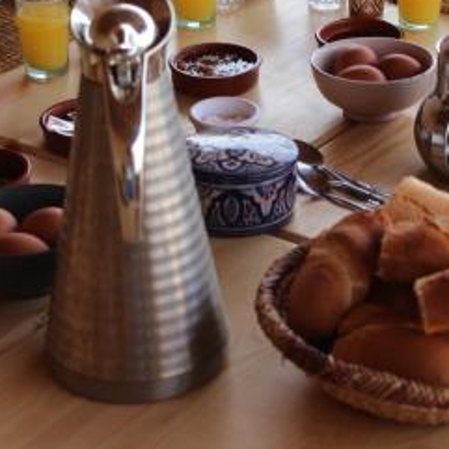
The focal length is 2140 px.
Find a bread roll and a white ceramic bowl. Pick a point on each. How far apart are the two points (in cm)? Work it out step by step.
Bread roll: at (448, 246), depth ~ 159.7 cm
White ceramic bowl: at (373, 92), depth ~ 205.3 cm
Offset across the image ~ 13.6 cm
Depth offset = 205.3 - 159.7 = 45.6 cm
Distance = sqrt(offset across the image**2 + depth offset**2) = sqrt(13.6**2 + 45.6**2) = 47.6 cm
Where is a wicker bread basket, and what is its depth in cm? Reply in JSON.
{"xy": [394, 386], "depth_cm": 154.7}
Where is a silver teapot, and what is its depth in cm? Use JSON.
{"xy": [131, 222], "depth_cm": 156.3}
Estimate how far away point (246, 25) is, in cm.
238.4
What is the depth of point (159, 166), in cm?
156.6
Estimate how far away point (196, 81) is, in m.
2.150
